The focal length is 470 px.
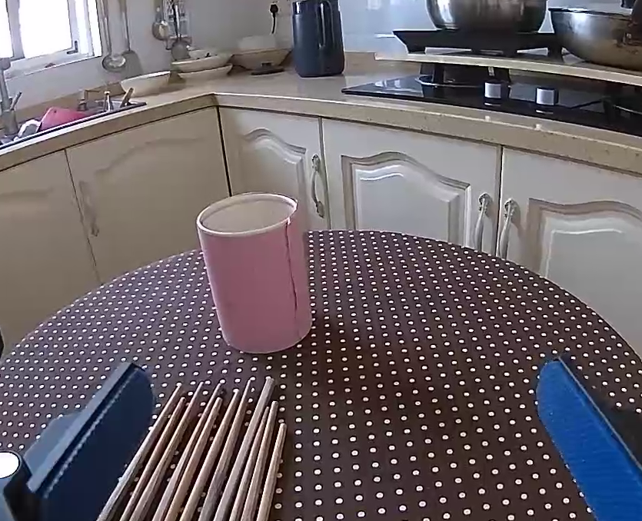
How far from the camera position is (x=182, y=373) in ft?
1.232

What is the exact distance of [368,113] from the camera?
84.7cm

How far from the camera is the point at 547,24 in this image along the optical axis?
95.8 centimetres

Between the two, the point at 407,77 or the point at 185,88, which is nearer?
the point at 407,77

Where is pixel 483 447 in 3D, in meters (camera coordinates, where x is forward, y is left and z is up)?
(0.281, -0.104, -0.124)

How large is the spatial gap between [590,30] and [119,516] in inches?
34.65

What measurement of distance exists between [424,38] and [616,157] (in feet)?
1.608

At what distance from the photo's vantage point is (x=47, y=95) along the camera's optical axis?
1354 mm

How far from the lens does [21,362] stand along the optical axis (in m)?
0.390

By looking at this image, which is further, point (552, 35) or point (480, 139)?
point (552, 35)

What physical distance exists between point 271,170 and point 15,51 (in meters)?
1.088

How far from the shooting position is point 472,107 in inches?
29.66

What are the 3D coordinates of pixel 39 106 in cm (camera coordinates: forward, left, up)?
(134.2, 96.1, 50.0)

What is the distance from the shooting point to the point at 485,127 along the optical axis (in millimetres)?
683

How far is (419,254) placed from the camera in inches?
20.32

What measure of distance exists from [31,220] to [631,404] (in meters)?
1.151

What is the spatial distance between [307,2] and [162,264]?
97.9 centimetres

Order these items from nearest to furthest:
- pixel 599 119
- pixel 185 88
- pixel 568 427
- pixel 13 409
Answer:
1. pixel 568 427
2. pixel 13 409
3. pixel 599 119
4. pixel 185 88

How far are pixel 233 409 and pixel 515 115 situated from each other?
623 millimetres

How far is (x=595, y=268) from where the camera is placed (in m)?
0.636

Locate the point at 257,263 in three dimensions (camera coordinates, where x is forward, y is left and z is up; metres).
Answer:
(0.354, 0.047, -0.003)

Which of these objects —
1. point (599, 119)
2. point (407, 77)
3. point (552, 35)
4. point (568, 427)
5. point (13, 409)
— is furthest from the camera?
point (407, 77)

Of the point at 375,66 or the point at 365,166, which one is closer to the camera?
the point at 365,166
